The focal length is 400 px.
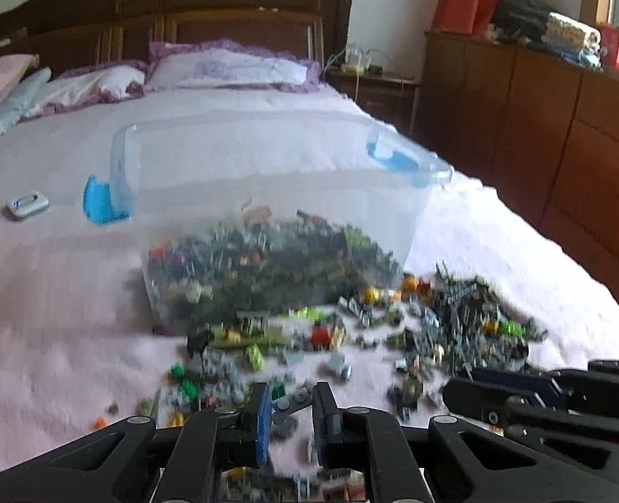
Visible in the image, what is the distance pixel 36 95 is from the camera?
1.279m

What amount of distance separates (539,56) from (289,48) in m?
1.130

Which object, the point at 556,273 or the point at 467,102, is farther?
the point at 467,102

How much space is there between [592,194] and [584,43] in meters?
0.720

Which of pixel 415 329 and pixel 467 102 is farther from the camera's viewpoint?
pixel 467 102

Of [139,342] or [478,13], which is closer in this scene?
[139,342]

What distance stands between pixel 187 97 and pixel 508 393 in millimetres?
1367

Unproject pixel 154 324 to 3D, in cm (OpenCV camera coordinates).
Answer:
(-13.3, 6.0, 31.8)

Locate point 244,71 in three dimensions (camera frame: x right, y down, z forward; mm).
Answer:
(-265, -769, 1550)

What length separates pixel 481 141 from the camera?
5.388ft

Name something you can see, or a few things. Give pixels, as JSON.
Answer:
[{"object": "small grey flat brick", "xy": [289, 403]}, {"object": "clear plastic bin", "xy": [275, 232]}]

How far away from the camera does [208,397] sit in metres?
0.257

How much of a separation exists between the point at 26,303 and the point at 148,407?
19.9 centimetres

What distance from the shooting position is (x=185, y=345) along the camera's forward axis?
302 mm

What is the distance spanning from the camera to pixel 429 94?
6.600 ft

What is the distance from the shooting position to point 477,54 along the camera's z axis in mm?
1592

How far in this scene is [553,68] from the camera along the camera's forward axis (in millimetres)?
1175

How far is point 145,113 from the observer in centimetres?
106.4
